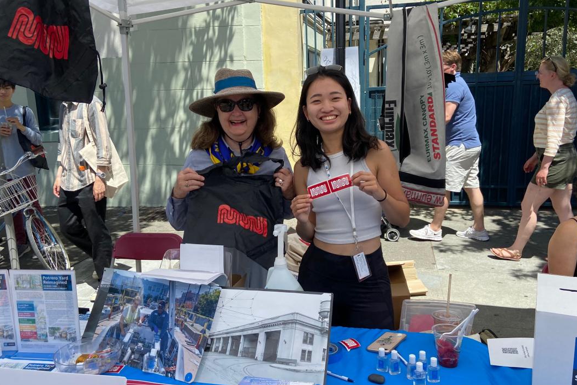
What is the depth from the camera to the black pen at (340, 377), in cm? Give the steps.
Edge pixels: (326, 372), (353, 381)
Real size parallel to the image plane ≈ 9.6 cm
Size in the image = √((353 − 326)² + (381 − 372)²) = 28 px
Focal length ≈ 480 px
Depth = focal length × real size / size in the image = 480 × 9.6 / 28 = 164.6 cm
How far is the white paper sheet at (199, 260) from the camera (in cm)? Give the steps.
Edge pixels: (179, 256), (224, 259)
Real size parallel to the image plane ≈ 17.2 cm
Size in the image = √((224 − 179)² + (259 − 256)²) = 45 px
Depth = focal length × real size / size in the image = 480 × 17.2 / 45 = 183.5 cm
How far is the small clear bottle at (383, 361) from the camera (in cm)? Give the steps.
Edge pixels: (382, 347), (382, 372)
Real size parallel to the image plane ≈ 8.6 cm
Size in the image = 372 − 347 = 25 px
Depth = focal length × real size / size in the image = 480 × 8.6 / 25 = 165.1 cm
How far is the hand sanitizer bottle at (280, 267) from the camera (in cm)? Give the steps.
Edge pixels: (285, 224), (281, 290)
Real size parallel to the image plane ≈ 24.7 cm
Size in the image = √((285 − 281)² + (290 − 224)²) = 66 px
Depth = focal length × real size / size in the image = 480 × 24.7 / 66 = 179.6 cm
